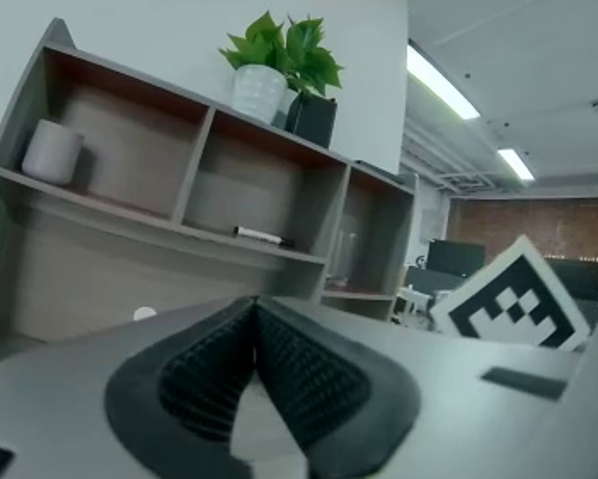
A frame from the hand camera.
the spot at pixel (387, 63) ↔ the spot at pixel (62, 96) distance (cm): 96
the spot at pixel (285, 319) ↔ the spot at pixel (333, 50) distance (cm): 78
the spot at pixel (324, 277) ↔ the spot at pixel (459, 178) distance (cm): 525
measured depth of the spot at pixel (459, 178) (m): 4.64
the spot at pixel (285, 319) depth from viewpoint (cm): 10
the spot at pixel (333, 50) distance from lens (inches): 24
